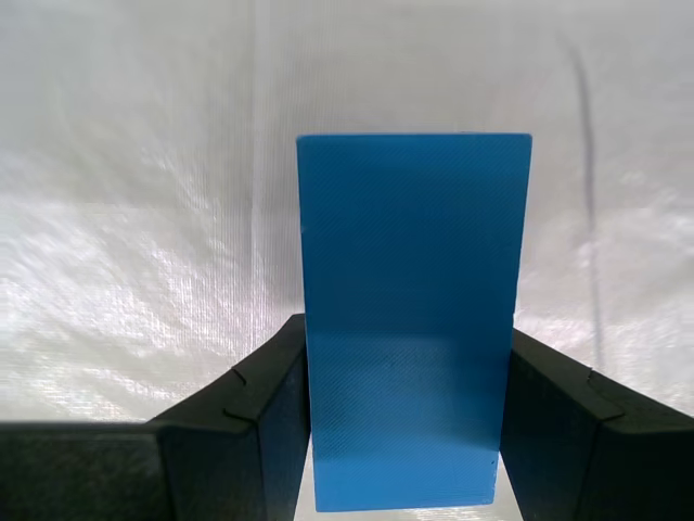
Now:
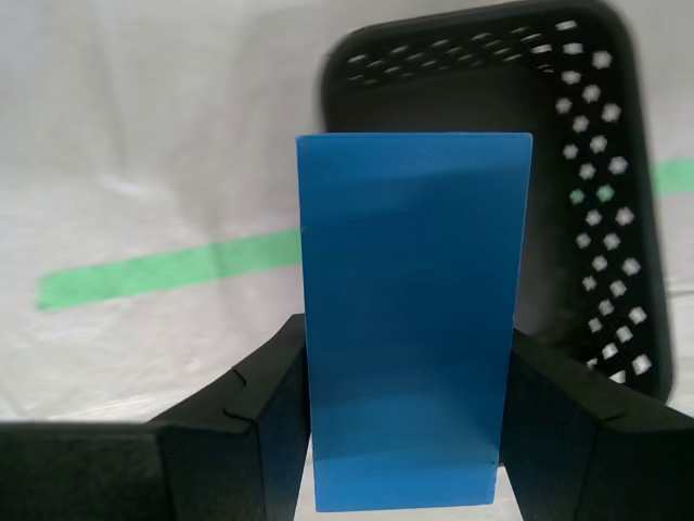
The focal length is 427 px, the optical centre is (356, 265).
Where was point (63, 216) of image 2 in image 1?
out of view
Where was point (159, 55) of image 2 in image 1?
out of view
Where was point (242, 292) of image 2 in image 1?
out of view
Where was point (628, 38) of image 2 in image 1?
out of view
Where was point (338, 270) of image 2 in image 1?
moved
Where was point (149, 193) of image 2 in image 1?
out of view
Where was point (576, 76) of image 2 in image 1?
out of view
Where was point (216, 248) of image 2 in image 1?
out of view
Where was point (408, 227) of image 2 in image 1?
moved
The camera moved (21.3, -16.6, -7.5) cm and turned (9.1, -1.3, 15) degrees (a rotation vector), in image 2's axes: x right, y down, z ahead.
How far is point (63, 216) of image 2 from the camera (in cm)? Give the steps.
In image 1: out of view, so can't triangulate
Depth by eye ~ 21.4 cm
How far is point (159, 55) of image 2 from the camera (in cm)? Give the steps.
In image 1: out of view, so can't triangulate
Depth by eye ~ 21.1 cm
